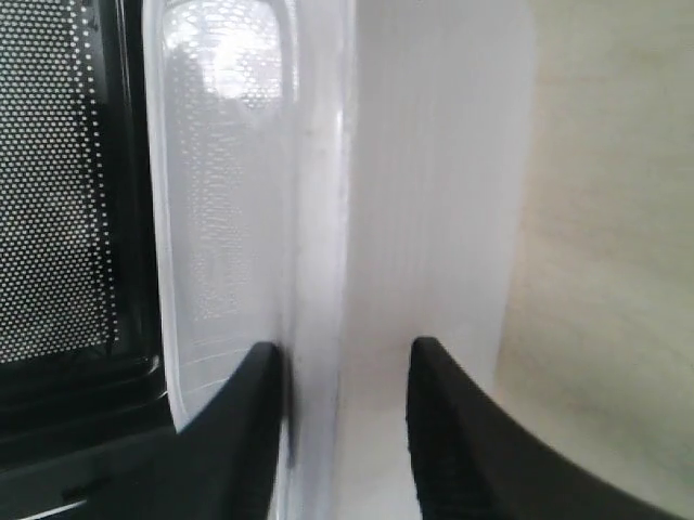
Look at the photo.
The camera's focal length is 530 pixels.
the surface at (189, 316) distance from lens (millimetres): 212
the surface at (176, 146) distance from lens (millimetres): 193
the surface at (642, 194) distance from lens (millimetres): 107
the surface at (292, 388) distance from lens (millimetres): 110
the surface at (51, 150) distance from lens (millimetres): 207
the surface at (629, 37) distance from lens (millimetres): 104
